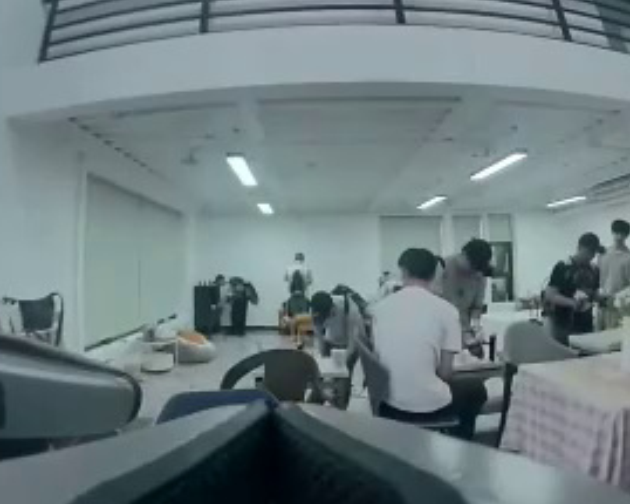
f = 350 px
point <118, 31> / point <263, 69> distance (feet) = 4.9
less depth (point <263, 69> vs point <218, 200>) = point <263, 69>
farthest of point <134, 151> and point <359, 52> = point <134, 151>
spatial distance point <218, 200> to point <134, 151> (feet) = 8.1
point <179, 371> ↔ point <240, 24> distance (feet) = 14.3
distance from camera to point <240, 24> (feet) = 8.3
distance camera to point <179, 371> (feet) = 15.4
